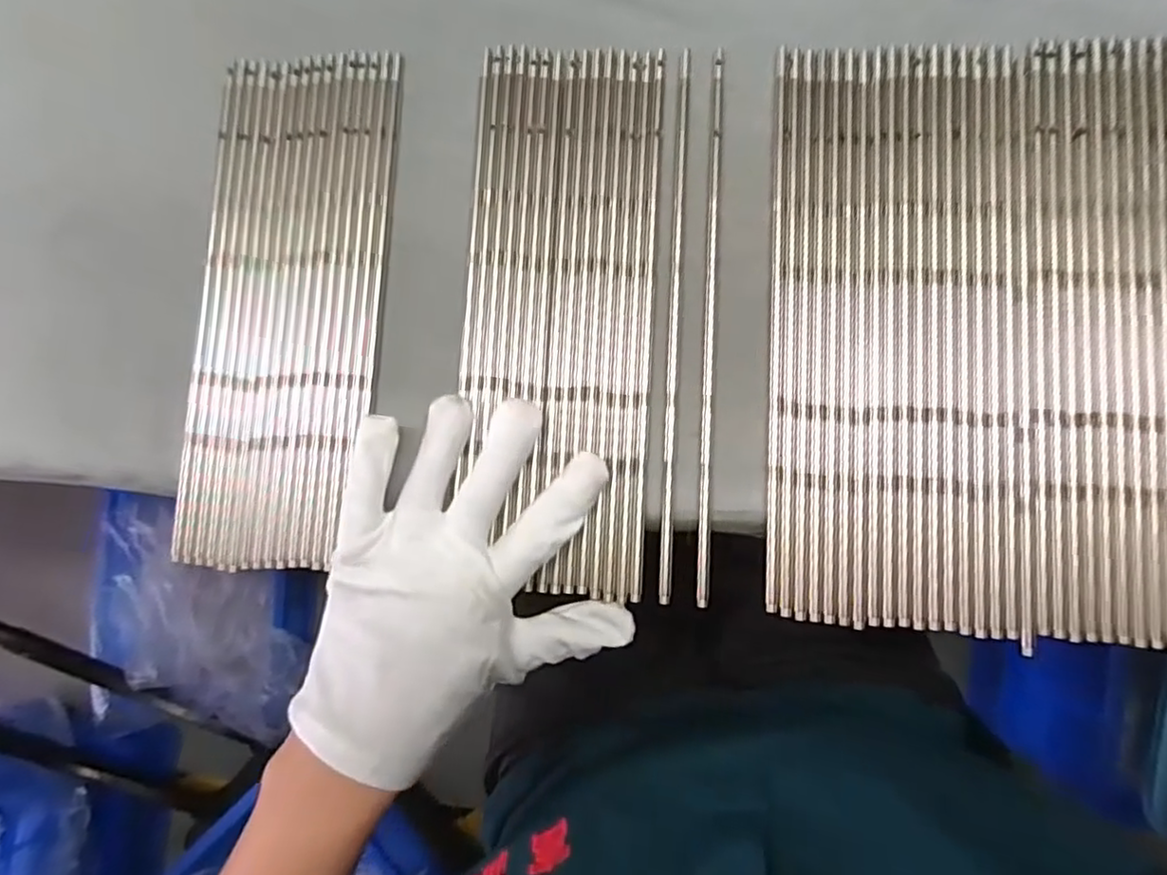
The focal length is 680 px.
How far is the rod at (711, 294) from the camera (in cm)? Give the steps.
Endpoints: (718, 48), (700, 606)
Physical size ≈ 25.3 cm
Size in the image = sqrt((718 - 700)^2 + (606 - 48)^2) = 558 px
Depth = focal length * physical size / size in the image = 680 * 25.3 / 558 = 30.8 cm
